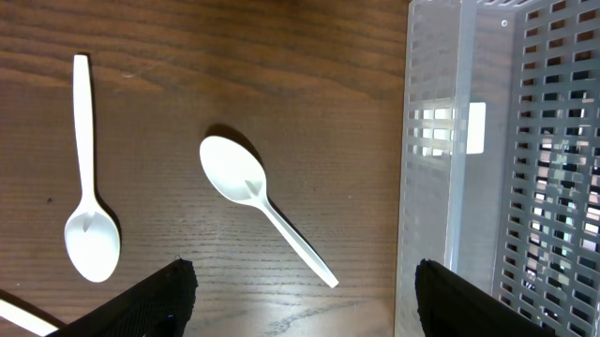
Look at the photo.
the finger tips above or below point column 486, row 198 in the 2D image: below
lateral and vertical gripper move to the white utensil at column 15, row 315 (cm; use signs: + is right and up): (-21.4, -12.6)
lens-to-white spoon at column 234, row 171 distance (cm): 23.2
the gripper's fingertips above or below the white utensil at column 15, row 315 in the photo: above
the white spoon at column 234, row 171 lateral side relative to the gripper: left
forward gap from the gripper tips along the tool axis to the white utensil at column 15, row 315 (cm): 8.4
